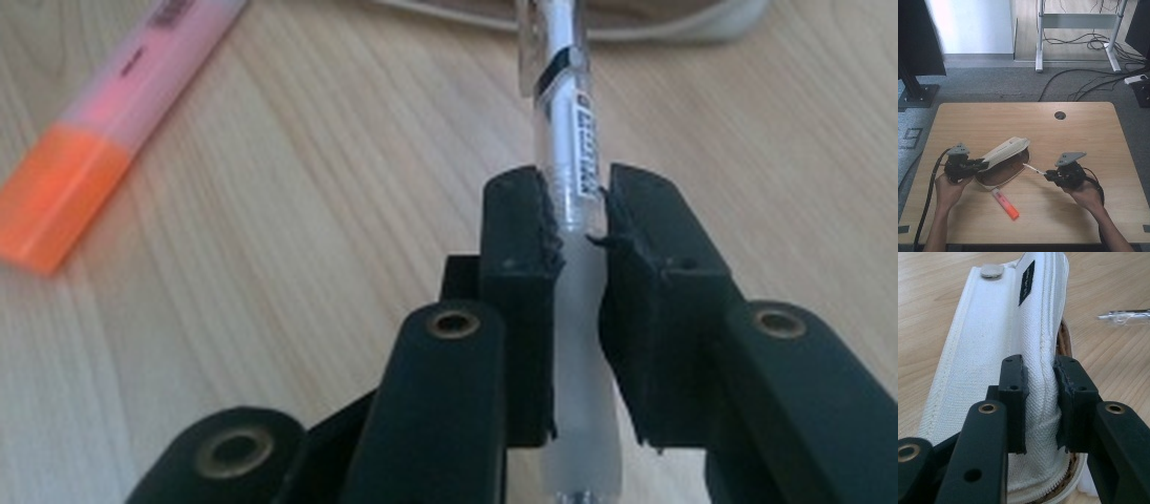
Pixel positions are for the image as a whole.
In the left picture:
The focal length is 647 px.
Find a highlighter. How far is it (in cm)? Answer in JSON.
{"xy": [105, 117], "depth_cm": 18.8}
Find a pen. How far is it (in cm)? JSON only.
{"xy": [561, 78], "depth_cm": 11.1}
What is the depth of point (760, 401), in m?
0.059
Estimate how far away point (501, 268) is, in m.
0.072
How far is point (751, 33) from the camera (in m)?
0.213
